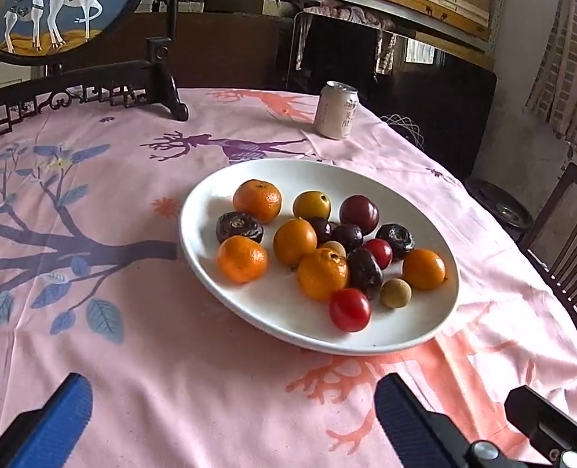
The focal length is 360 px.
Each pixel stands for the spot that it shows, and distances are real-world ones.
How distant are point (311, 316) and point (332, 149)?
1.120ft

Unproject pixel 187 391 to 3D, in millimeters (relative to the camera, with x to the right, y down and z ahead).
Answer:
(-61, 98, 199)

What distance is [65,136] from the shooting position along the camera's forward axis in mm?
438

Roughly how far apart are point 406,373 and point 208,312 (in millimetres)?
157

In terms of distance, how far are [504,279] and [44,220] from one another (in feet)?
1.65

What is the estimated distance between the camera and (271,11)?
116.6cm

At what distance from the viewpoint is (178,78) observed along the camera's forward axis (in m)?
1.13

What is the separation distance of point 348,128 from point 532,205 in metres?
1.28

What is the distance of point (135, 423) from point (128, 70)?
0.53 meters

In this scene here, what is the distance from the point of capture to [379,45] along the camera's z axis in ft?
3.84

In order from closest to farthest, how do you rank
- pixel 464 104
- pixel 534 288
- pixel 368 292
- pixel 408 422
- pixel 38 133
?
pixel 408 422 → pixel 368 292 → pixel 534 288 → pixel 38 133 → pixel 464 104

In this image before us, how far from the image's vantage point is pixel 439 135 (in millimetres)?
1408

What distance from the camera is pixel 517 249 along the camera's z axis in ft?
1.39

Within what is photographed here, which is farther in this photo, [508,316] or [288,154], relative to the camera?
[288,154]

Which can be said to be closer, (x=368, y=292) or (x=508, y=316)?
(x=368, y=292)

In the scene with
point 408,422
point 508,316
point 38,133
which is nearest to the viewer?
point 408,422

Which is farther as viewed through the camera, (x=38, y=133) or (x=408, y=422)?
(x=38, y=133)

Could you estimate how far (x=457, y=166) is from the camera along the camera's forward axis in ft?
4.93

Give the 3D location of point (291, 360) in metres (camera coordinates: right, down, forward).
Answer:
(0.003, 0.087, 0.237)

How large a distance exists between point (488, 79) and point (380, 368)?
5.139ft

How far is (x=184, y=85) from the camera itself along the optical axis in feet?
3.78

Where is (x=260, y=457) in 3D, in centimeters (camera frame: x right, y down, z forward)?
(-1.2, 12.8, 17.6)

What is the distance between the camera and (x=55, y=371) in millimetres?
181
